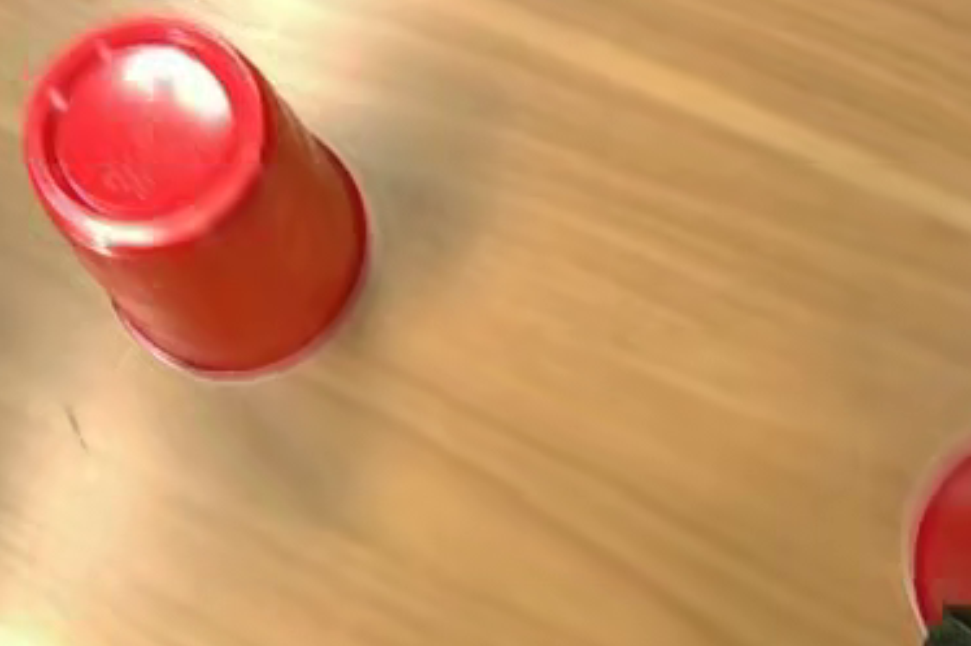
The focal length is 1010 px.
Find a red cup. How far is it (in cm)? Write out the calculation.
Pixel: (216, 221)
Edge pixels: (98, 280), (287, 109)
Apparent size = √((287 − 98)² + (280 − 109)²) = 255 px
True size ≈ 6.7 cm
Depth = focal length × true size ÷ apparent size = 1010 × 6.7 ÷ 255 = 26.5 cm
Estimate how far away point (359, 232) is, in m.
0.36
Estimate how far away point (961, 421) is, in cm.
34.3
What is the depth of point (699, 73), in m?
0.37
